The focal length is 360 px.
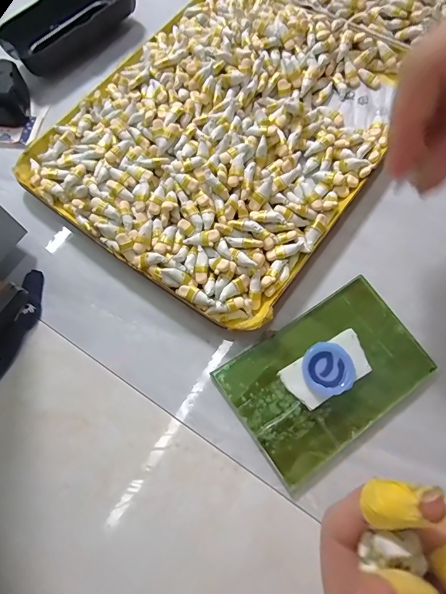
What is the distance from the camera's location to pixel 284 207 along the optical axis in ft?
0.709

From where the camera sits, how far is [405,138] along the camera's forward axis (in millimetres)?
145

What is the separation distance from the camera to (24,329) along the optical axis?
8.39 inches

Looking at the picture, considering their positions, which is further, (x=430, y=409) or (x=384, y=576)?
(x=430, y=409)

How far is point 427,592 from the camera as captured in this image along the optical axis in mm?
104

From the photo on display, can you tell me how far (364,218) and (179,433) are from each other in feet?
0.550

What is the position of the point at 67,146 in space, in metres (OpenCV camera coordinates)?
(-0.107, -0.104, 0.243)

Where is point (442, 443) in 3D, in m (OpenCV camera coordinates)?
(0.112, 0.075, 0.188)

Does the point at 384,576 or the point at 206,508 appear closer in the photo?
the point at 384,576

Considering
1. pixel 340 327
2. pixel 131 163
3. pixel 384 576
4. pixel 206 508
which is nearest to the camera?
pixel 384 576

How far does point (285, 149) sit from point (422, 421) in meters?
0.178

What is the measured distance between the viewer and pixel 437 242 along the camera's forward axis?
0.223 m

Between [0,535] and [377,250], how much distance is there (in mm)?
255

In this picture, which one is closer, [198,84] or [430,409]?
[430,409]

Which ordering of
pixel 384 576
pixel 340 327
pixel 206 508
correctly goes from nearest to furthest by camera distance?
pixel 384 576, pixel 206 508, pixel 340 327

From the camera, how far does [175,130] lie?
227 millimetres

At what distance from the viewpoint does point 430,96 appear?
13.3 centimetres

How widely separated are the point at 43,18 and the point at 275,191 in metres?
0.240

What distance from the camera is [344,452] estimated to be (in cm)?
18.7

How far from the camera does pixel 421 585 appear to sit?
0.343 ft

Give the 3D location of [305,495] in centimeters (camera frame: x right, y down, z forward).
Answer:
(4.1, 9.8, 18.2)

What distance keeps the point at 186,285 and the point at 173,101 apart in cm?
13.0

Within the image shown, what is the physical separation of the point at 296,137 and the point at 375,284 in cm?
10.8
